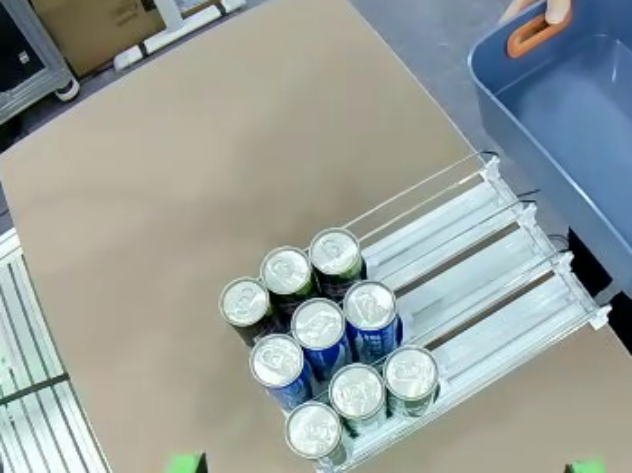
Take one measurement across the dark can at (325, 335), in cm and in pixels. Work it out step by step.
Physical size ≈ 4.4 cm
Edges: (302, 349), (343, 326)
Size in pixels = sqrt((343 - 302)^2 + (349 - 326)^2) = 47 px
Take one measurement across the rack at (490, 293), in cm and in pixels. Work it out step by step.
Physical size ≈ 25.9 cm
Edges: (352, 220), (465, 399)
Size in pixels = sqrt((465 - 352)^2 + (399 - 220)^2) = 212 px
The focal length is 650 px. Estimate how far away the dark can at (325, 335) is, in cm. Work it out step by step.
Depth = focal length * physical size / size in pixels = 650 * 4.4 / 47 = 60.9 cm
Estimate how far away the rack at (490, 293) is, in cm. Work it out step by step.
Depth = focal length * physical size / size in pixels = 650 * 25.9 / 212 = 79.4 cm
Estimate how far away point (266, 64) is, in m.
0.896
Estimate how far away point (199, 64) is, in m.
0.904
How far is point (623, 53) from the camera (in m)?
0.604
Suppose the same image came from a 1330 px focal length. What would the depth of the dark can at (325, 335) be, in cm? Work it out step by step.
Depth = focal length * physical size / size in pixels = 1330 * 4.4 / 47 = 124.5 cm
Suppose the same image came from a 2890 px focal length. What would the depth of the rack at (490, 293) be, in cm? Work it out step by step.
Depth = focal length * physical size / size in pixels = 2890 * 25.9 / 212 = 353.1 cm
